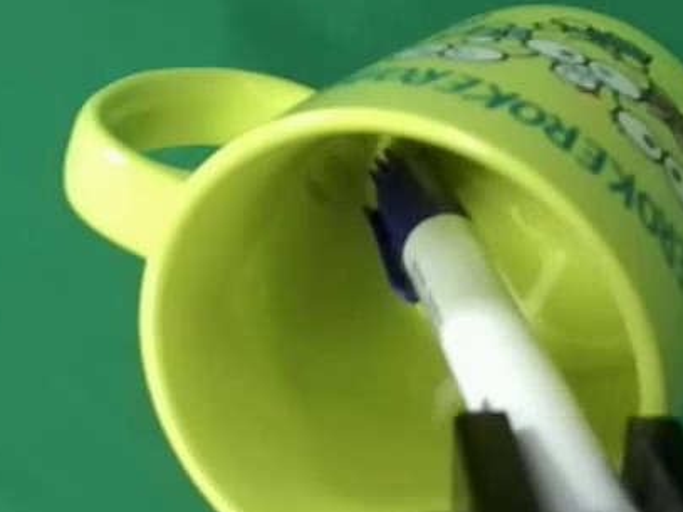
<question>What is the depth value of the blue marker seen at (509, 350)? No need to be exact.</question>
<answer>The distance from the camera to the blue marker seen at (509, 350) is 18 centimetres.</answer>
<question>What is the depth value of the surface at (405, 103)? No need to be exact.</question>
<answer>The distance from the camera to the surface at (405, 103) is 18 centimetres.</answer>
<question>What is the depth value of the surface at (413, 511)? No need to be exact.</question>
<answer>The distance from the camera to the surface at (413, 511) is 23 centimetres.</answer>
<question>What is the depth value of the surface at (106, 42)? No need to be exact.</question>
<answer>The distance from the camera to the surface at (106, 42) is 30 centimetres.</answer>
<question>What is the depth value of the surface at (130, 321)? No need to be exact.</question>
<answer>The distance from the camera to the surface at (130, 321) is 33 centimetres.</answer>
